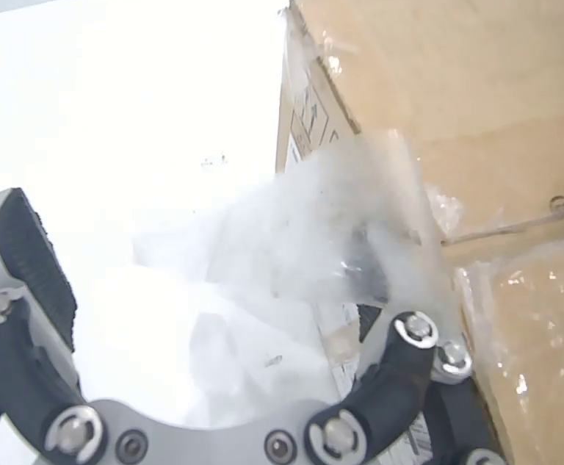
What's the z-distance of the box seen at (489, 67) from the camera? Give it in m. Leave out the unit.

0.140

From where this photo was taken, how far away is the point at (485, 141)? Give it in m. Leave out the unit.

0.129

depth check: the point at (460, 169) beyond the point at (49, 117)? (yes/no)

No.

Checking: how far is the point at (454, 286) from the box seen at (489, 67)? Give it in m. Leave out the unit.

0.089

Could you estimate how far the point at (442, 347) is from the camera? Give it in m. Leave out the unit.

0.097

Estimate depth: the point at (81, 204). Give it in m. Leave out the unit.

0.279

